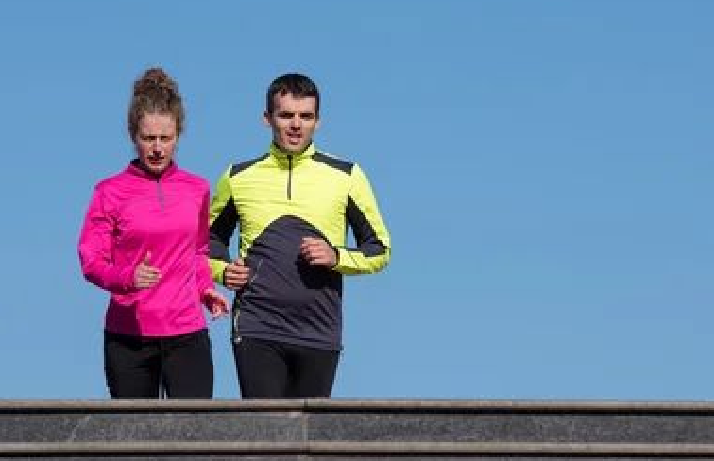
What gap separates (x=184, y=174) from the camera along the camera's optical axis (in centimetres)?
1122

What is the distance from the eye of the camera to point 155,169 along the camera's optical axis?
11074 millimetres

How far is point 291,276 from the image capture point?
11053 millimetres

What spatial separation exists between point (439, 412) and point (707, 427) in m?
1.26

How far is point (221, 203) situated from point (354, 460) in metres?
2.13

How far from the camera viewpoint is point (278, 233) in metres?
11.2

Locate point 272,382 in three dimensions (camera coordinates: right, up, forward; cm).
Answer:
(-43, -77, 1093)

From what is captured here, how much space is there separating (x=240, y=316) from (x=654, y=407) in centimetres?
226

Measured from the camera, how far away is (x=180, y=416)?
9.88m

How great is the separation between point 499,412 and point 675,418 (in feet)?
2.70

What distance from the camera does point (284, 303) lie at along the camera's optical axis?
11.0 meters

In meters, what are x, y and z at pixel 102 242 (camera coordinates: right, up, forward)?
(-1.29, -0.06, 10.98)

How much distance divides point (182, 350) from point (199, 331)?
133mm

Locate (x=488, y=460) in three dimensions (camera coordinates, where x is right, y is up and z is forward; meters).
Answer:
(0.60, -1.05, 9.84)

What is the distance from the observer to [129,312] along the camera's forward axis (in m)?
10.9

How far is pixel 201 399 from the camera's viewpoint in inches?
394

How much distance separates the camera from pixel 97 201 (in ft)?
36.3

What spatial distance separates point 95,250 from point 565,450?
2695mm
